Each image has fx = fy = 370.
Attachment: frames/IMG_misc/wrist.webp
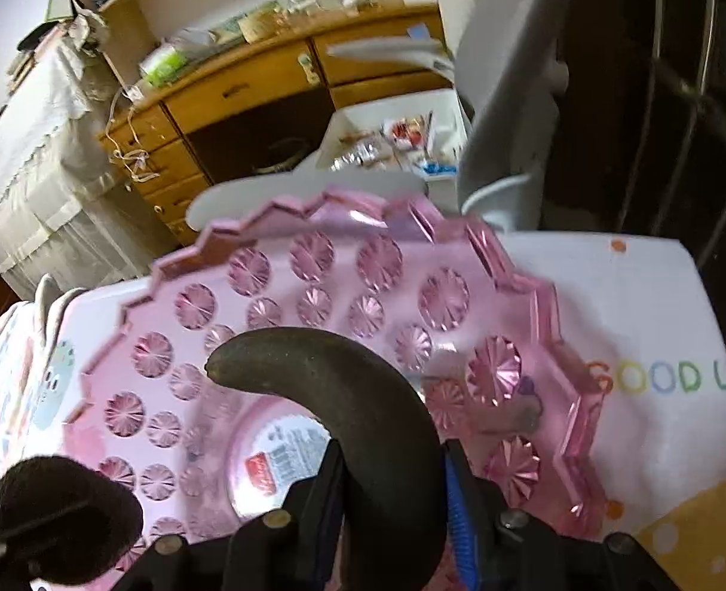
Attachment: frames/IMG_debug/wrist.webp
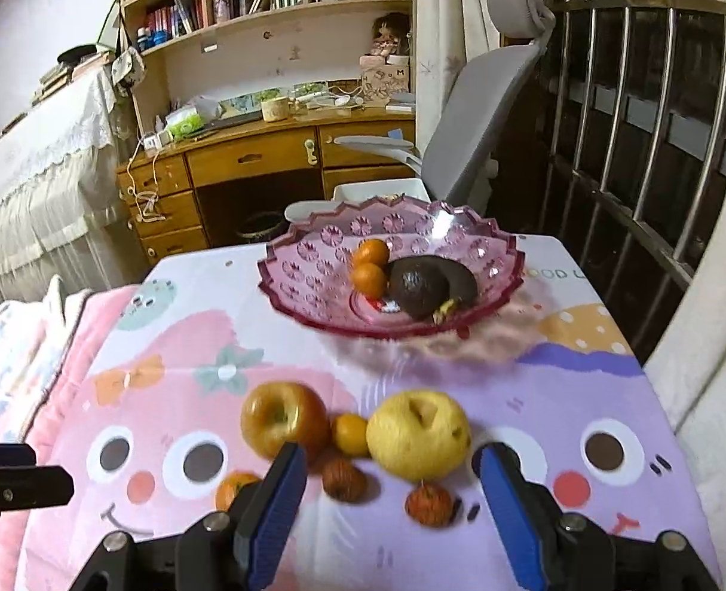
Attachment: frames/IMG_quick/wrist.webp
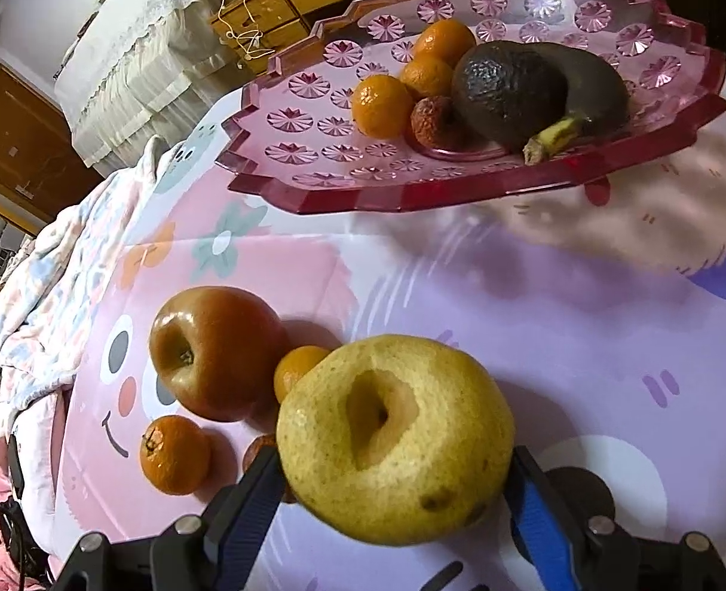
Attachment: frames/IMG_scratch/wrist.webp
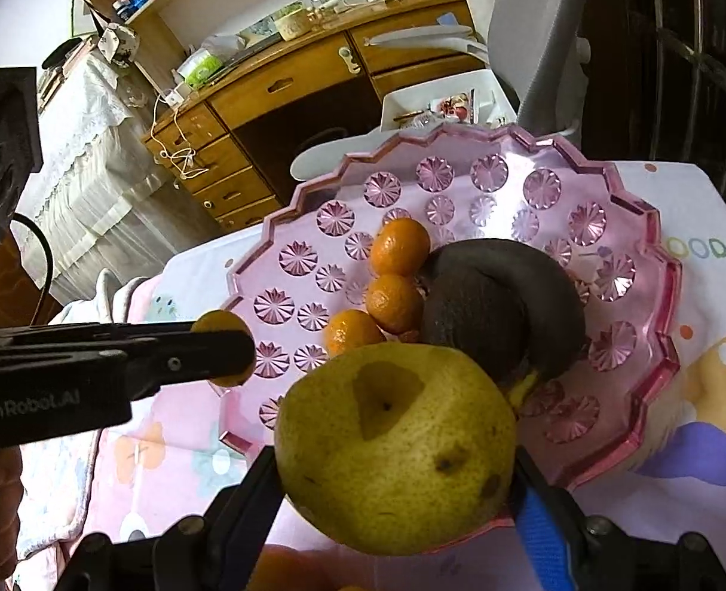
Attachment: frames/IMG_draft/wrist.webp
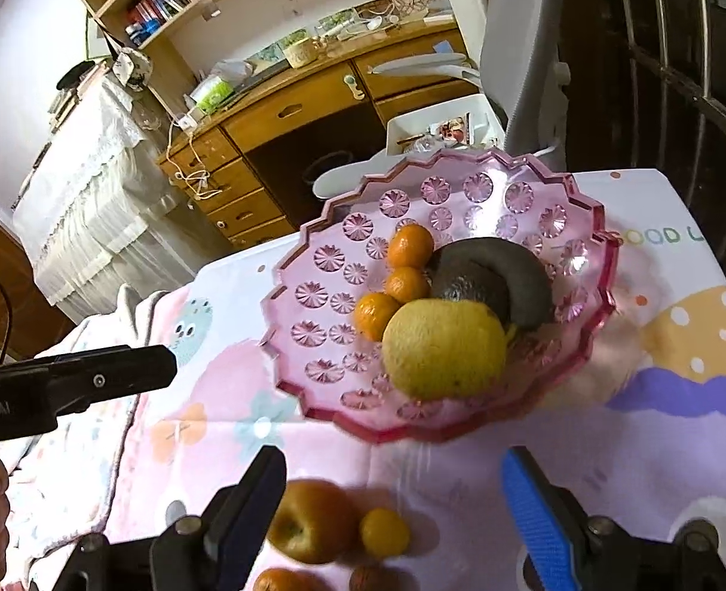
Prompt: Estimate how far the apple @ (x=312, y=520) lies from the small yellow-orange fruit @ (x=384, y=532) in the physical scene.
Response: Taking depth into account, the small yellow-orange fruit @ (x=384, y=532) and the apple @ (x=312, y=520) are 5cm apart.

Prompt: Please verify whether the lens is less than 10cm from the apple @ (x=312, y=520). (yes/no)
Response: no

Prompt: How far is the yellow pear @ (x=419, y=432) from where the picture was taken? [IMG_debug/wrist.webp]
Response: In camera coordinates, the yellow pear @ (x=419, y=432) has a depth of 22cm.

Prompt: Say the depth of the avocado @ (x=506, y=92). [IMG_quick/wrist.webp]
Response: The avocado @ (x=506, y=92) lies at roughly 14cm from the camera.

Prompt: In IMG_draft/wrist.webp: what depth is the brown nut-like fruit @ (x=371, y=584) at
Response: The distance from the camera to the brown nut-like fruit @ (x=371, y=584) is 17cm.

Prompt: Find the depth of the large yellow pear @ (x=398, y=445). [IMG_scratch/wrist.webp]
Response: The large yellow pear @ (x=398, y=445) is at a depth of 8cm.

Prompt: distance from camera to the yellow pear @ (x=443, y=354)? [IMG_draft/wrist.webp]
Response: The depth of the yellow pear @ (x=443, y=354) is 18cm.

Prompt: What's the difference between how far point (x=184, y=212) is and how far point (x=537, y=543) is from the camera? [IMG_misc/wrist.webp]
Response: The additional distance from the camera to point (x=184, y=212), beyond point (x=537, y=543), is 118cm.

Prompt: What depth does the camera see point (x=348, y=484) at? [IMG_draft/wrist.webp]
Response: The scene depth at point (x=348, y=484) is 25cm.

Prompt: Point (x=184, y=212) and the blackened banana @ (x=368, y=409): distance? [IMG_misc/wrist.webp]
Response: The Euclidean distance from point (x=184, y=212) to the blackened banana @ (x=368, y=409) measures 136cm.

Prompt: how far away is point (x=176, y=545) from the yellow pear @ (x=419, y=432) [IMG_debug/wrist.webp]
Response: The actual distance between the yellow pear @ (x=419, y=432) and point (x=176, y=545) is close to 18cm.

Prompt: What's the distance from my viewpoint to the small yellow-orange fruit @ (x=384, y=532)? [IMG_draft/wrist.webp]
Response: The camera's distance to the small yellow-orange fruit @ (x=384, y=532) comes out to 19cm.

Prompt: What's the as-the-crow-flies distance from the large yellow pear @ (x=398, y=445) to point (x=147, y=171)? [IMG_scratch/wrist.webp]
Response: The distance separating the large yellow pear @ (x=398, y=445) and point (x=147, y=171) is roughly 151cm.

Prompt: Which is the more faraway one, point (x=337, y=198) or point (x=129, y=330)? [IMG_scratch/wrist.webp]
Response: From the camera's viewpoint, the farther of point (x=337, y=198) and point (x=129, y=330) is point (x=337, y=198).

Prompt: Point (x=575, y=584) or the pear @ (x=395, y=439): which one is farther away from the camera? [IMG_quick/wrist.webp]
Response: Of point (x=575, y=584) and the pear @ (x=395, y=439), the one farther from the camera is the pear @ (x=395, y=439).

